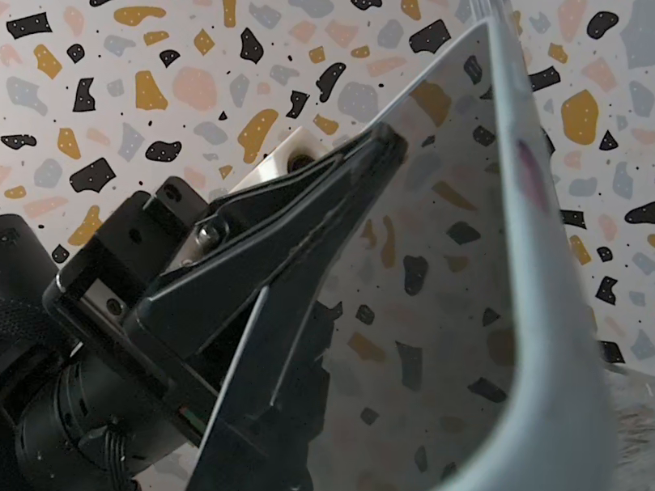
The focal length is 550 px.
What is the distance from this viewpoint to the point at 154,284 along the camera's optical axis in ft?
0.515

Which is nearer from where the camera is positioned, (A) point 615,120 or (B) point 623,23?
(B) point 623,23

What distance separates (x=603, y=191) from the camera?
2.699ft

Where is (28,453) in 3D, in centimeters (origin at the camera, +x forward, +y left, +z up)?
(21.0, 12.9, -8.5)

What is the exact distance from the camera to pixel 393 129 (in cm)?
15.0

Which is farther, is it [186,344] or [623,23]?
[623,23]

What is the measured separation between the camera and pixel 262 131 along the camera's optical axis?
0.762 m

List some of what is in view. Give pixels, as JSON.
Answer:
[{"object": "white phone case", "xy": [544, 463]}]

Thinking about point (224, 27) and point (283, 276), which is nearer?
point (283, 276)

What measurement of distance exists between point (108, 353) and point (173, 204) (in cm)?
5.6

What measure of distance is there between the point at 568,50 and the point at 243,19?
0.413m

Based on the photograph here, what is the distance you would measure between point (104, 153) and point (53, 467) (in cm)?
54.5

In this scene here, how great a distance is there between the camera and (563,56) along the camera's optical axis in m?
0.803

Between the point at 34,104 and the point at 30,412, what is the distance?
0.550 metres

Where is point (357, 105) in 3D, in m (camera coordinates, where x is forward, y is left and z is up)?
(0.810, -0.031, 0.182)

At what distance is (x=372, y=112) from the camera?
818 mm

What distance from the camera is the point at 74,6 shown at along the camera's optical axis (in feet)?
2.163

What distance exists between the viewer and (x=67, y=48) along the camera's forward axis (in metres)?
0.656
